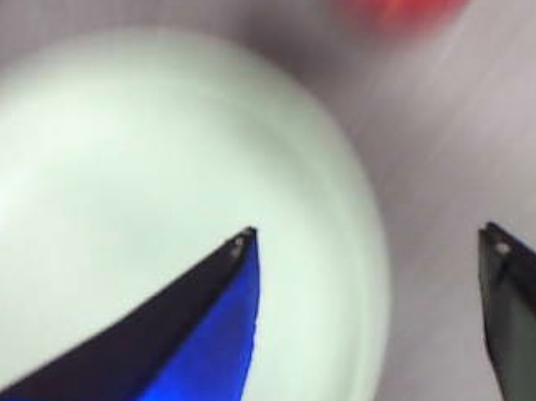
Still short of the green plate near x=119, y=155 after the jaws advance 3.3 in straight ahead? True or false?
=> True
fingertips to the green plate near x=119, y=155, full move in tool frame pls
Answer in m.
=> 0.109 to the left; 0.066 down; 0.184 forward
